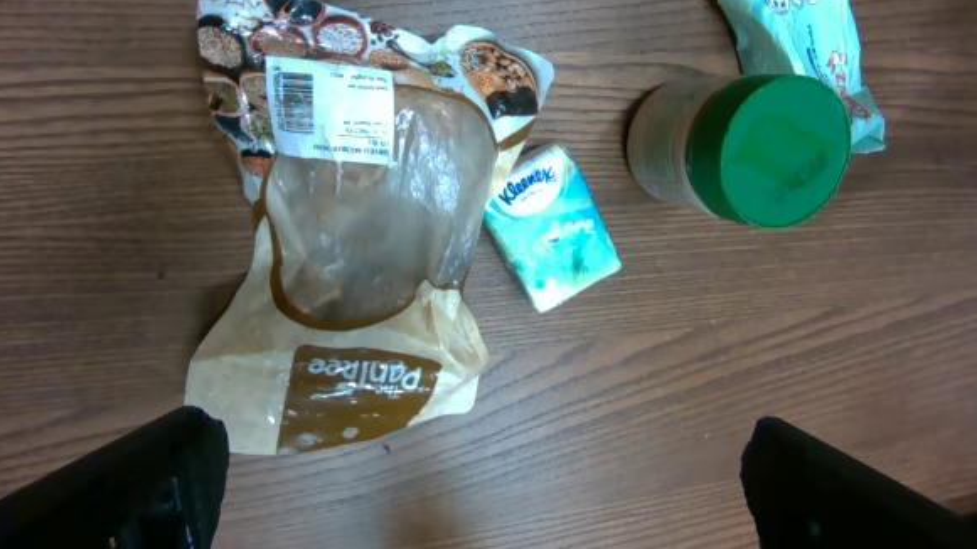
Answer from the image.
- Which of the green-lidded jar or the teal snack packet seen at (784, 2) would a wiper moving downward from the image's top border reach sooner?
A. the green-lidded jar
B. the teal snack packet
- B
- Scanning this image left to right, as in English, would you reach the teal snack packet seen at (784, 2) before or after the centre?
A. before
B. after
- B
